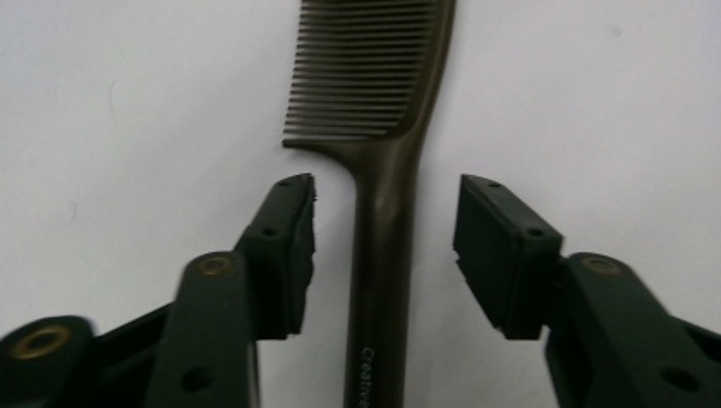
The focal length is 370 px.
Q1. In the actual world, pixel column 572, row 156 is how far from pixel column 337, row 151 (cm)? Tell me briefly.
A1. Approximately 7.4 cm.

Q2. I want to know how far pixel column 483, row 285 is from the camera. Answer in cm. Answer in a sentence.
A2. It's about 8.7 cm away.

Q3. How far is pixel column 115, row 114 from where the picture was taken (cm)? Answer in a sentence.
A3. The depth is 14.0 cm.

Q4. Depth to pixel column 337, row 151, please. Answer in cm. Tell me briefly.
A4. Roughly 12.2 cm.

